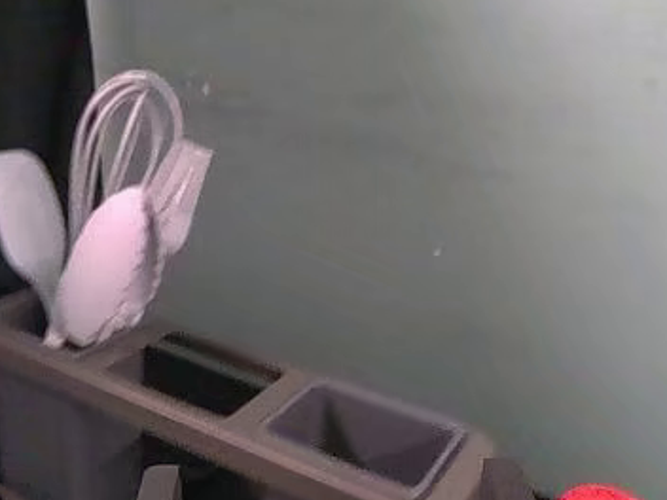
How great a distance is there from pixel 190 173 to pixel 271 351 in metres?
0.681

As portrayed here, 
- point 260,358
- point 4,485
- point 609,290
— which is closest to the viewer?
point 260,358

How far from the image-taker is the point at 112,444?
0.344 meters

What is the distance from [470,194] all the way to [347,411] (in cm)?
52.5

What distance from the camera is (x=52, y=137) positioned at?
0.919 meters

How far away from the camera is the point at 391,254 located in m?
0.859

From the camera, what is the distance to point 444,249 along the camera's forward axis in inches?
32.56

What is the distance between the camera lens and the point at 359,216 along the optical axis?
86.5cm

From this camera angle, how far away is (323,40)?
0.821 metres

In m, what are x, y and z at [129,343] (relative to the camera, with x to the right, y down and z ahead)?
(-0.089, 0.041, 0.323)

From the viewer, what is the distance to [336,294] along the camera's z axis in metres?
0.909

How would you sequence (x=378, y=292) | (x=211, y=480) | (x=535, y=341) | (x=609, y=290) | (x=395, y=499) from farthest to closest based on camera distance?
(x=378, y=292)
(x=535, y=341)
(x=609, y=290)
(x=211, y=480)
(x=395, y=499)

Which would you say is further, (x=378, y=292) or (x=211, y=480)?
(x=378, y=292)

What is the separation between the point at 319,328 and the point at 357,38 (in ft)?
1.165

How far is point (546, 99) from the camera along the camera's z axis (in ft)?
2.405

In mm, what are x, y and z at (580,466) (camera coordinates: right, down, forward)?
(262, 231, 827)

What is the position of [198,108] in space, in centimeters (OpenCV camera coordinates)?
(-17.2, -17.9, 92.8)

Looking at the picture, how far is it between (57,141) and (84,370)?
693 mm

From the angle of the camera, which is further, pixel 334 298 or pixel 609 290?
pixel 334 298

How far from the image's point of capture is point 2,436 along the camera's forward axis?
1.133 ft

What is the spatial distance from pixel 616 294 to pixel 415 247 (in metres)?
0.210

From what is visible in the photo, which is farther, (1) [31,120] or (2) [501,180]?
(1) [31,120]

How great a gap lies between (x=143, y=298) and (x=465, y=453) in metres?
0.146
